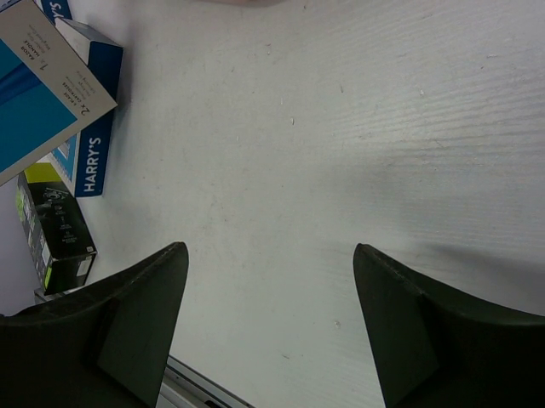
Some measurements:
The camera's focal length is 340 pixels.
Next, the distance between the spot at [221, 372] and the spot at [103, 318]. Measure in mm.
249 millimeters

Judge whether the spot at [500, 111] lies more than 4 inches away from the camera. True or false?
true

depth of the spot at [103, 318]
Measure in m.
0.077 meters

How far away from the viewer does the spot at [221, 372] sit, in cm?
29.3 centimeters

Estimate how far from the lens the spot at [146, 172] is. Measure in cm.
35.0 centimeters

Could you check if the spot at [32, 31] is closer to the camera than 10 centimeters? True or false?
false

